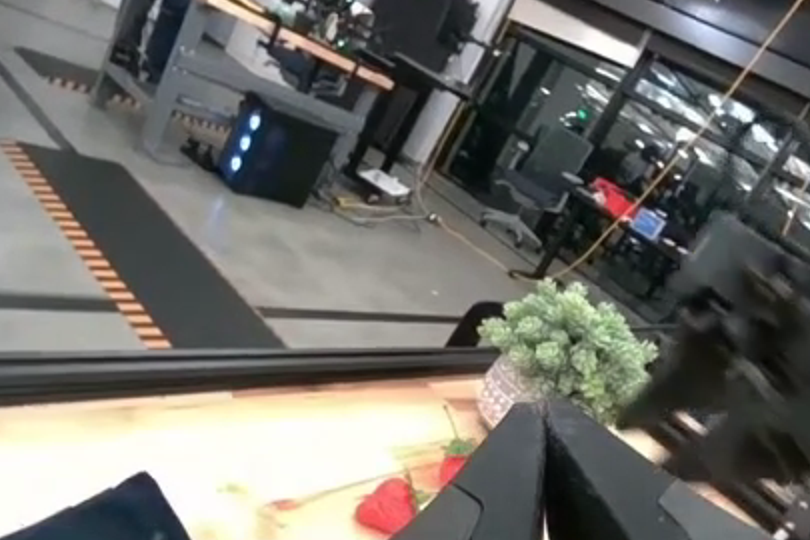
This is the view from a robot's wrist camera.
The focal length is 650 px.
> Would you say the red toy fruit seen at (389, 507) is less than 50 centimetres from the gripper's fingertips?
yes
